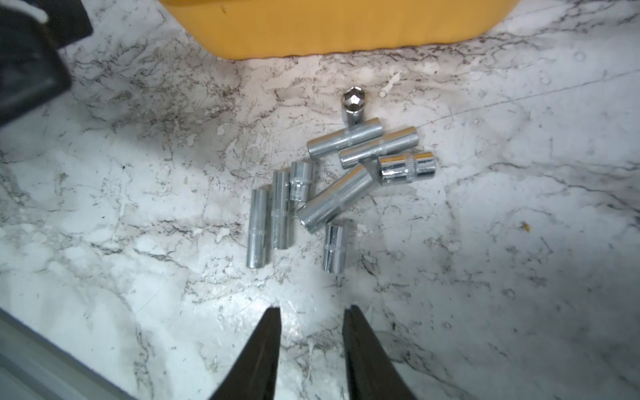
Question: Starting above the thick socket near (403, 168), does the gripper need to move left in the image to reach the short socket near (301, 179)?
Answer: yes

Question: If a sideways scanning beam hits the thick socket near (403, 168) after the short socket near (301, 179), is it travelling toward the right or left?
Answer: right

